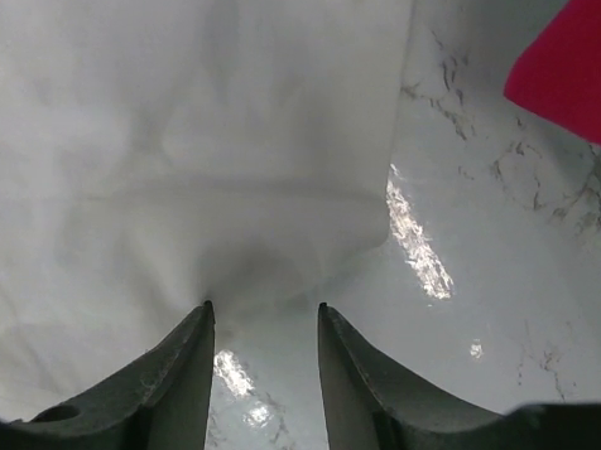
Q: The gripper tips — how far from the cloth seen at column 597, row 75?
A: 10.1 centimeters
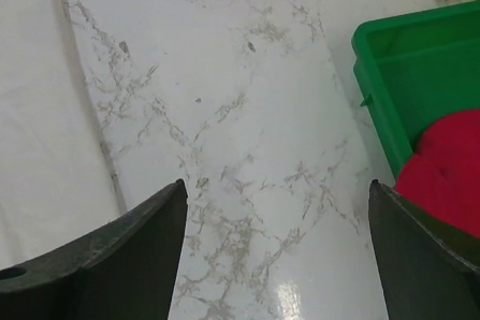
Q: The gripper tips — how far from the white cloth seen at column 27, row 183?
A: 31.0 centimeters
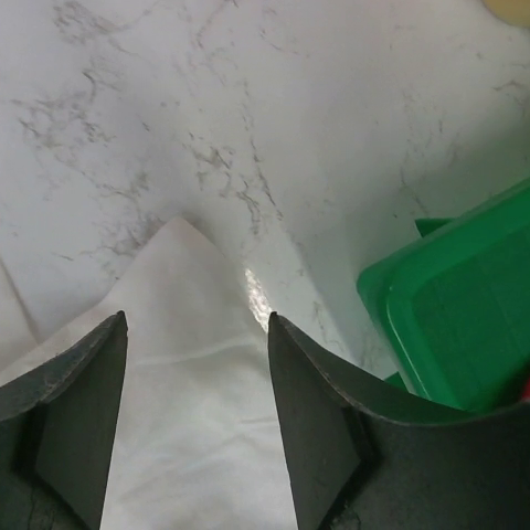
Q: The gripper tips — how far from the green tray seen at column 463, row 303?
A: 14.2 centimeters
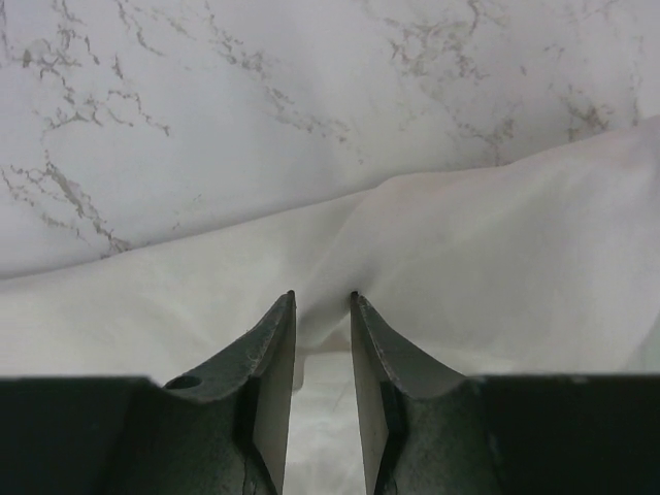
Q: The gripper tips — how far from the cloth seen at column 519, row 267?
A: 8.8 centimeters
